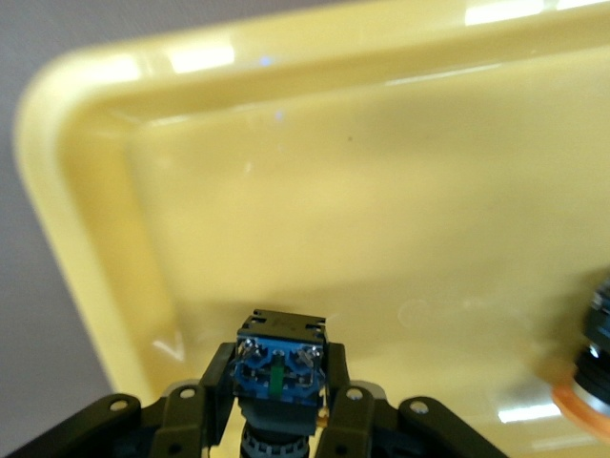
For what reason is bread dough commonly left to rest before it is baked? It is left to rest so that the yeast can produce gas and make the dough rise.
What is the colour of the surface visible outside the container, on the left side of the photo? Grey.
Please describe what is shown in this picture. A black gripper holds a small component with a blue body and black top over a shallow, glossy container, while another black component with an orange part is partly visible at the right edge.
Distance from camera: which is greater, the yellow tray at (105, 239) or the spot at (552, 377)? The spot at (552, 377)
